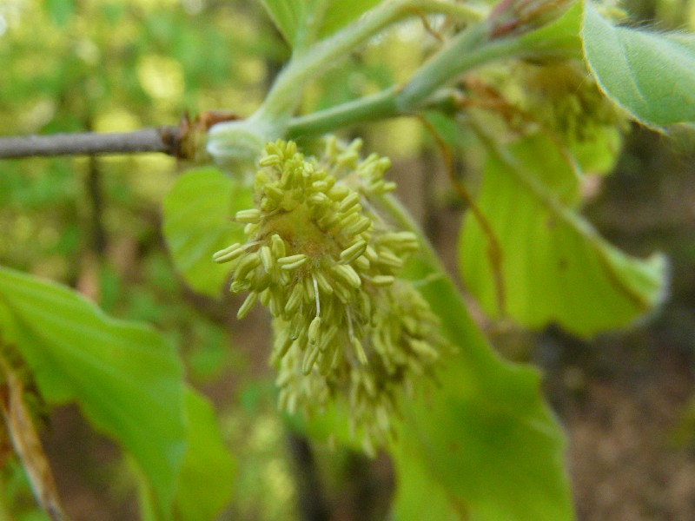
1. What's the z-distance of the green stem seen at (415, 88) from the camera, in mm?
53 millimetres
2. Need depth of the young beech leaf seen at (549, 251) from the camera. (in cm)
8.1 centimetres
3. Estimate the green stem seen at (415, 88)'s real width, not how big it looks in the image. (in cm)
0.2 centimetres
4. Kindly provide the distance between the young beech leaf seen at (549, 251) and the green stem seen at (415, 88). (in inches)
1.3 inches
